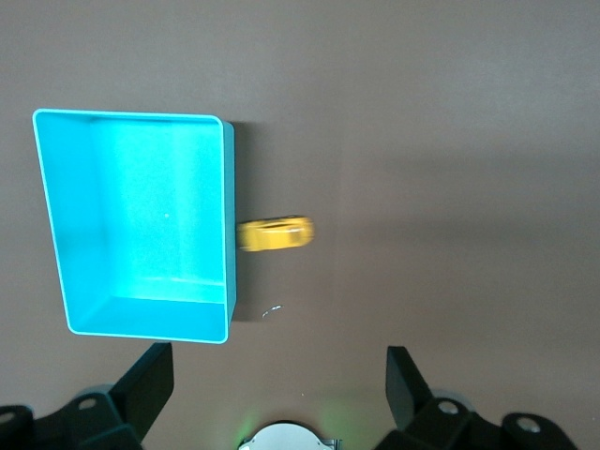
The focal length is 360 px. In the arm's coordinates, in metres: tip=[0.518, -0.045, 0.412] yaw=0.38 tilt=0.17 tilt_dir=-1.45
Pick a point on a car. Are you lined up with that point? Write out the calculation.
Car: at (276, 233)
Spot straight below the gripper: (307, 201)
Error right in the picture ≈ -0.050 m
Error up in the picture ≈ -0.048 m
Picture right, in the arm's axes = (cos(yaw), sin(yaw)) = (cos(0.38), sin(0.38)) = (0.929, 0.371)
Picture up, in the arm's axes = (-sin(yaw), cos(yaw)) = (-0.371, 0.929)
Move = error right · picture right + error up · picture up = -0.050 · (0.929, 0.371) + (-0.048) · (-0.371, 0.929) = (-0.029, -0.063) m
Target = tip + move = (0.518, -0.045) + (-0.029, -0.063) = (0.489, -0.108) m
Length of the move = √((-0.029)² + (-0.063)²) = 0.069 m
Lined up (within 0.02 m)? 0.069 ≥ 0.02, so no
